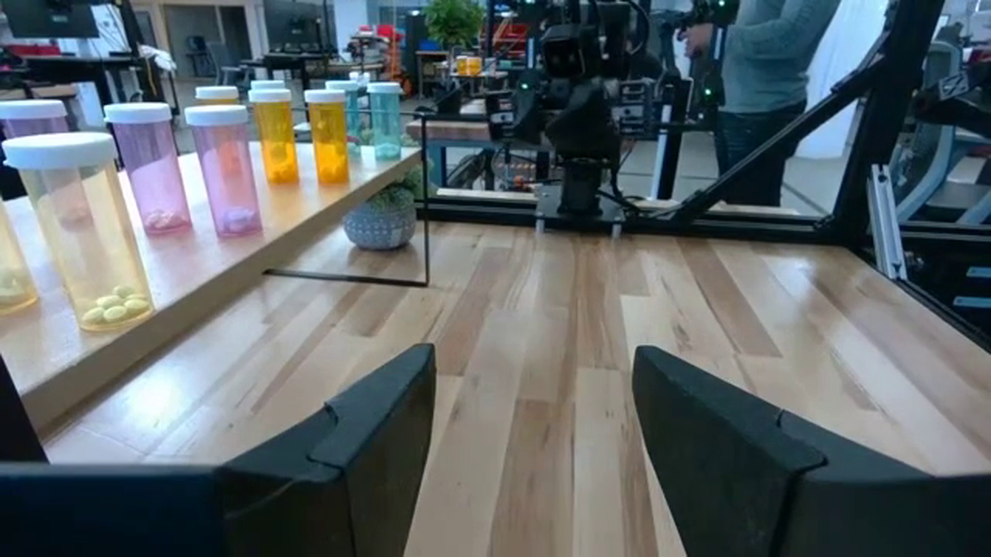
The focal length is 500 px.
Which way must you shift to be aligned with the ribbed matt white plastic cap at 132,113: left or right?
Left
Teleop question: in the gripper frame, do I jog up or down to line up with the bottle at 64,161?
Up
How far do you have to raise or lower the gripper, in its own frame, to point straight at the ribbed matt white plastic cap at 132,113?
2.0 inches up
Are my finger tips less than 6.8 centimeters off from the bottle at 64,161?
No
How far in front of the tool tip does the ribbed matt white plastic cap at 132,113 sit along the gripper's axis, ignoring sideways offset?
5.7 inches
